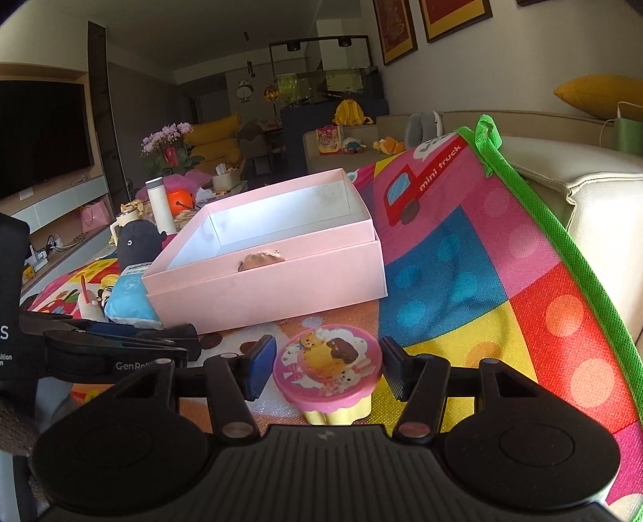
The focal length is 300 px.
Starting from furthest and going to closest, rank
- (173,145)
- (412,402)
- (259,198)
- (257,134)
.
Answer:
(257,134) → (173,145) → (259,198) → (412,402)

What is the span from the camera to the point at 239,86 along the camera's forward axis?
4.95 m

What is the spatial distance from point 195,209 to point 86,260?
172.5 centimetres

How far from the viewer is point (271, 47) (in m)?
2.35

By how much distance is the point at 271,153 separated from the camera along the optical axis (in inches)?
157.81

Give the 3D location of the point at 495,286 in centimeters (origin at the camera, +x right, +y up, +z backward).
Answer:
(10.7, -1.0, -16.8)

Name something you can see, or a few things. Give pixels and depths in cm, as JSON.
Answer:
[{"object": "pink-lidded cup", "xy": [328, 374], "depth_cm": 11.1}]

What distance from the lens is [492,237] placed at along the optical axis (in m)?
0.18

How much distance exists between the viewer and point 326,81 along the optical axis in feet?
8.21

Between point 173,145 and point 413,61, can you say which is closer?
point 173,145

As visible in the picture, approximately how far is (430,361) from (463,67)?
5.774 ft

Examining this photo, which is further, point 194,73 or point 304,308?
point 194,73

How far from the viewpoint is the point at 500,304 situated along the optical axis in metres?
0.16

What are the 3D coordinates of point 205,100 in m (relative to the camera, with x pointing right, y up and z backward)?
(-2.457, 3.494, -5.059)

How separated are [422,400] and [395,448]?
0.066ft

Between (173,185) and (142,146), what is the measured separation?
2.464ft

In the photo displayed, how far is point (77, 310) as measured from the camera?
300 mm

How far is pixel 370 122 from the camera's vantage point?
7.764 ft
